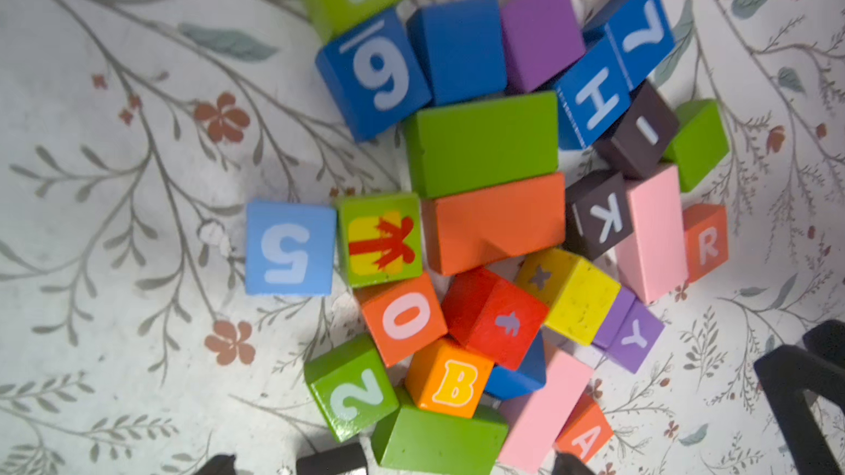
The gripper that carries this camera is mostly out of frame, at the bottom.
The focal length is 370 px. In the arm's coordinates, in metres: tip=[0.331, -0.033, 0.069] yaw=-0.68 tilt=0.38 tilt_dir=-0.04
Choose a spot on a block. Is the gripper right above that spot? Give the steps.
Block: at (585, 439)
Where the gripper would land: (361, 370)
Error right in the image ≈ 0.120 m
Error up in the image ≈ -0.060 m
Image right, in the arm's axes = (cos(yaw), sin(yaw)) = (cos(-0.68), sin(-0.68)) = (0.778, -0.629)
Image up, in the arm's axes = (-sin(yaw), cos(yaw)) = (0.629, 0.778)
Move = error right × image right + error up × image up = 0.120 × (0.778, -0.629) + (-0.060) × (0.629, 0.778) = (0.056, -0.122) m
Target = tip + move = (0.331, -0.033) + (0.056, -0.122) = (0.387, -0.155) m
Length of the move = √(0.056² + (-0.122)²) = 0.134 m
Lined up (within 0.02 m)? 0.134 ≥ 0.02, so no
